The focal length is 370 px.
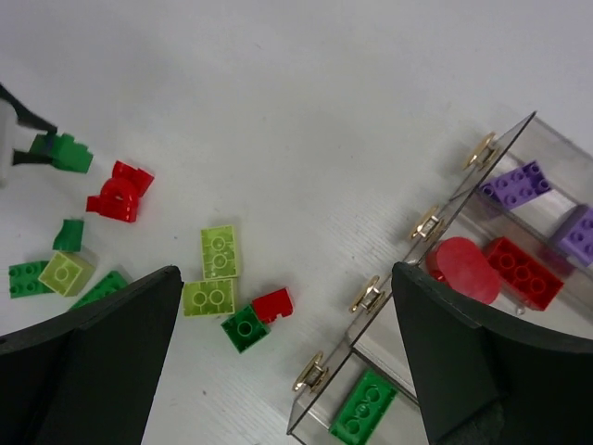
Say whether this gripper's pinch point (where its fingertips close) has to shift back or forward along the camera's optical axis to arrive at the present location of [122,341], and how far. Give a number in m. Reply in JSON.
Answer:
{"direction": "back", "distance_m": 0.049}

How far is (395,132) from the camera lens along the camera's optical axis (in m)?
0.361

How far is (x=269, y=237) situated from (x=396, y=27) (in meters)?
0.253

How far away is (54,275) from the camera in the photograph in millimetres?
341

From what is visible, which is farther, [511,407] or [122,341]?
[122,341]

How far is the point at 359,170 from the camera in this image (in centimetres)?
35.8

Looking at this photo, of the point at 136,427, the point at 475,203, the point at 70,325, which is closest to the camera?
the point at 70,325

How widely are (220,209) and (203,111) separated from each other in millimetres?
103

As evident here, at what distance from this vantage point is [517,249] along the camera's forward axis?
0.314m

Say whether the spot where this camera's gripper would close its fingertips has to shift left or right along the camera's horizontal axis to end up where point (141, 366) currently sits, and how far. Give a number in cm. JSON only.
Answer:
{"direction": "left", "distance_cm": 4.3}

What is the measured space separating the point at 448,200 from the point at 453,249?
6.1 cm

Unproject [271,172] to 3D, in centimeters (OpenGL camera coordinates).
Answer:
(-2.6, 5.1, -36.2)

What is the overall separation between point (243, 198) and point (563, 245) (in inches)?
11.56

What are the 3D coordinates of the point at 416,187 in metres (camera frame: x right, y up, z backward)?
(0.114, 0.036, -0.353)

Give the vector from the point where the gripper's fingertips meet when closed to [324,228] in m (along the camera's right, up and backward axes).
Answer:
(0.031, 0.016, -0.203)

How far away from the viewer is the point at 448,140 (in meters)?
0.357

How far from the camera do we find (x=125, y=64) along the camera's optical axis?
38.6 cm

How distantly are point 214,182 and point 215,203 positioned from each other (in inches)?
0.85

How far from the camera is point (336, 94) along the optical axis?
369mm

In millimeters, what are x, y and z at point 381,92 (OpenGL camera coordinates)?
(83, 134, -367)

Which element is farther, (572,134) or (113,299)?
(572,134)

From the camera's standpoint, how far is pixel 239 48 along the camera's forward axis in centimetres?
38.1

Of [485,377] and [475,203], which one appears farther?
[475,203]

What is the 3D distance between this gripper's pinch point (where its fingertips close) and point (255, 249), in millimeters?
207

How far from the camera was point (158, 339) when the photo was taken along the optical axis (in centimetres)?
12.5

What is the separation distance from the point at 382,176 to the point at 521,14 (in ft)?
0.731

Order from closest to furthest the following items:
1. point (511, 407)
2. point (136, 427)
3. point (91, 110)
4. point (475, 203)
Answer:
point (511, 407) → point (136, 427) → point (475, 203) → point (91, 110)
